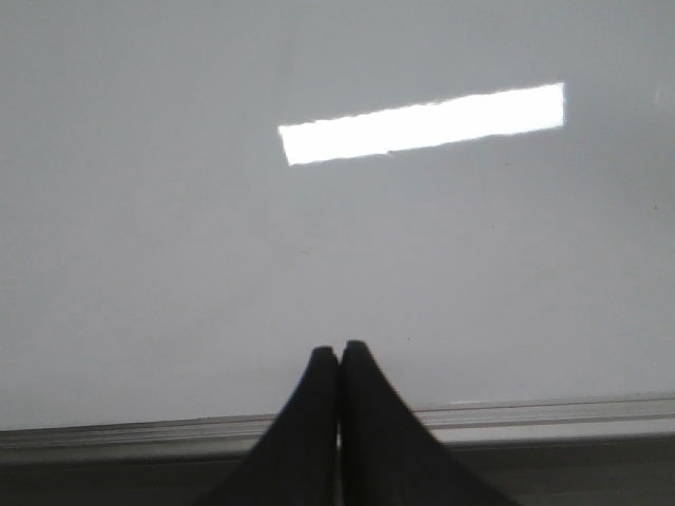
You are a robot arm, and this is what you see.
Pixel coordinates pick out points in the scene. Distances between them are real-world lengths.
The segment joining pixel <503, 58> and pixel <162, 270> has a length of 23.6 centimetres.
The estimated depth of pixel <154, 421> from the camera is 28.1 centimetres.
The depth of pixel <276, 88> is 32.3 centimetres.
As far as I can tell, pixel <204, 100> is 32.7 centimetres from the camera.
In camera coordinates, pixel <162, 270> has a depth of 30.1 centimetres.
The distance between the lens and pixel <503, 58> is 30.8 centimetres.
